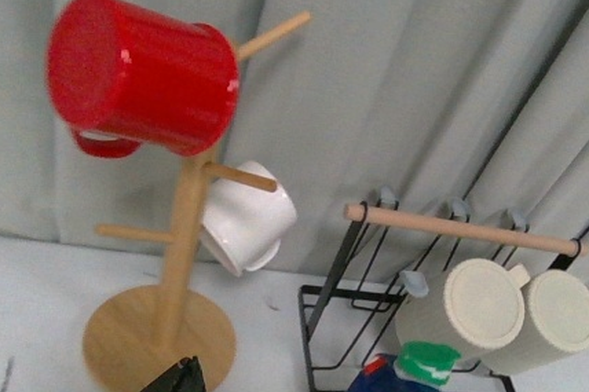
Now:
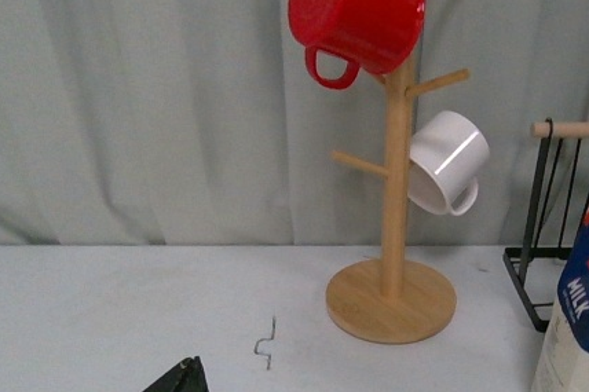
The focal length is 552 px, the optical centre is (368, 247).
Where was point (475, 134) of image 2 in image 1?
[282, 205]
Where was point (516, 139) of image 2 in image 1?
[333, 191]
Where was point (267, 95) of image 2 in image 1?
[30, 90]
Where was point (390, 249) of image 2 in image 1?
[166, 307]
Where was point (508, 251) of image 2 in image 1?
[305, 289]
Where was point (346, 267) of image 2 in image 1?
[117, 293]
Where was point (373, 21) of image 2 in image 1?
[162, 115]
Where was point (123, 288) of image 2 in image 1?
out of view
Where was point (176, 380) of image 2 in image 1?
on the gripper
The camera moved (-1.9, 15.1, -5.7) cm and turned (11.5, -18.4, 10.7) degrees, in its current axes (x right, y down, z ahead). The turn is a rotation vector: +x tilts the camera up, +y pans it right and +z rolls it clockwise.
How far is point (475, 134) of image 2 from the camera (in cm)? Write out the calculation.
Same point in image 1: (282, 205)
Lens distortion: small
Without the rotation = (282, 205) rotated by (-11.5, 18.4, -10.7) degrees = (465, 317)
Parallax in y = 317 - 134 = 183 px
Pixels from centre = 317 - 247 = 70 px
Depth = (focal length * move down - pixels from centre * move ahead) / parallax = (552 * 15.1 - 70 * (-5.7)) / 183 = (8335.2 - (-399)) / 183 = 8734.2 / 183 = 47.7 cm
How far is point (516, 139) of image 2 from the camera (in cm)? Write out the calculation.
Same point in image 1: (333, 191)
Lens distortion: small
Without the rotation = (333, 191) rotated by (-11.5, 18.4, -10.7) degrees = (514, 293)
Parallax in y = 293 - 139 = 154 px
Pixels from centre = 293 - 247 = 46 px
Depth = (focal length * move down - pixels from centre * move ahead) / parallax = (552 * 15.1 - 46 * (-5.7)) / 154 = (8335.2 - (-262.2)) / 154 = 8597.4 / 154 = 55.8 cm
